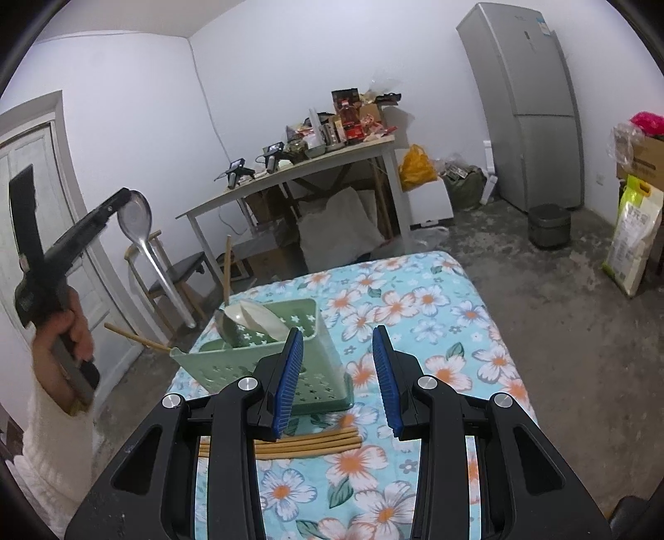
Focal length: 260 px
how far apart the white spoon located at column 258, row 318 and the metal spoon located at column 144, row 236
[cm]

16 centimeters

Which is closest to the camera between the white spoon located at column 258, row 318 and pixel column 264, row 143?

The white spoon located at column 258, row 318

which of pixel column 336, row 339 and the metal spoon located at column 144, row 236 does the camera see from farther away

Pixel column 336, row 339

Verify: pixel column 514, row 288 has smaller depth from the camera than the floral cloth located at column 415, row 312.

No

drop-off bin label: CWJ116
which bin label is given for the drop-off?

The drop-off bin label is CWJ116.

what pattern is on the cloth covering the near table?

large flowers and leaves

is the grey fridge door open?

no, it's shut

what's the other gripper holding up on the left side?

It's holding a metal spoon.

